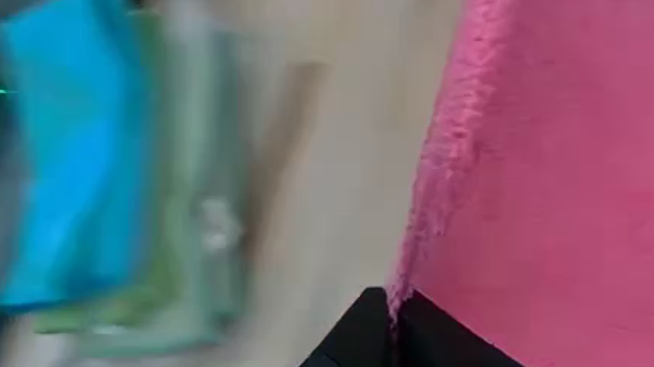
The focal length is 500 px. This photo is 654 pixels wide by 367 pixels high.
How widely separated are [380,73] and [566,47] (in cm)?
11.4

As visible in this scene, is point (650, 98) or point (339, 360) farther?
point (650, 98)

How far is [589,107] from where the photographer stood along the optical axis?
0.175 m

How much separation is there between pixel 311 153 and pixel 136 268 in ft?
0.382

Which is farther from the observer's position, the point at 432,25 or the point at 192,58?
the point at 192,58

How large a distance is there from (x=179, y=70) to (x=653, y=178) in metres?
0.270

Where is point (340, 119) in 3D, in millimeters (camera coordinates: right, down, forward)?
(8, -36, 283)

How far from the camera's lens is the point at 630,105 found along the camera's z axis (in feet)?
0.576

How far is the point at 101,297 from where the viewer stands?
277 mm

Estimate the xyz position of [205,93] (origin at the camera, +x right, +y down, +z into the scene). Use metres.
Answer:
(-0.075, -0.055, 0.310)

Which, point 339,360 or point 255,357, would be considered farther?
point 255,357

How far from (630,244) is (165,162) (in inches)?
9.28

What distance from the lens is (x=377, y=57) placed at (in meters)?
0.282

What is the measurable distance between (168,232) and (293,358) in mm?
97

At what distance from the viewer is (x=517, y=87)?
0.567 feet

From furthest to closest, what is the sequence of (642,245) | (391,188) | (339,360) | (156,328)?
(156,328) → (391,188) → (642,245) → (339,360)

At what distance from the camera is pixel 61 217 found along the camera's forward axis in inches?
11.23

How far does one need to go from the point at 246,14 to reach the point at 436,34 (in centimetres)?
15.2

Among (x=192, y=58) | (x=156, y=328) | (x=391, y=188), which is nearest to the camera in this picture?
(x=391, y=188)

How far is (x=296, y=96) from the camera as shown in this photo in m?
0.307

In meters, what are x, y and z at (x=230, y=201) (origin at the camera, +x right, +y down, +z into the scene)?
(-0.055, 0.011, 0.286)

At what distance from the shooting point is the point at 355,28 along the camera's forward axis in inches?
11.74

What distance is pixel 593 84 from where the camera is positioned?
0.582ft
